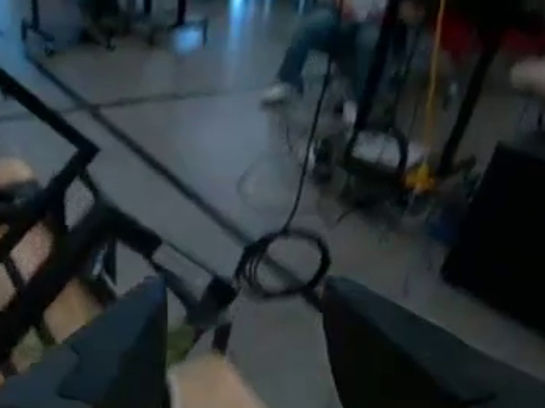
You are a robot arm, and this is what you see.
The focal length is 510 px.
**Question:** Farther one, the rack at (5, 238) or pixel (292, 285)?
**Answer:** Pixel (292, 285) sits farther back.

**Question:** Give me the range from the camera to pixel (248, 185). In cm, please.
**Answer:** It's roughly 242.5 cm from the lens.

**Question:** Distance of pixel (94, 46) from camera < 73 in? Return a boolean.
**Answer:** false

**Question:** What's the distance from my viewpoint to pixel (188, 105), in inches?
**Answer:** Its depth is about 124.3 in.

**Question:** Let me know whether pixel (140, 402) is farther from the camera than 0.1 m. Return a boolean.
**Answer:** false

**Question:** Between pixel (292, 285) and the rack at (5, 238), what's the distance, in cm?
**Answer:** 134.5 cm or so.

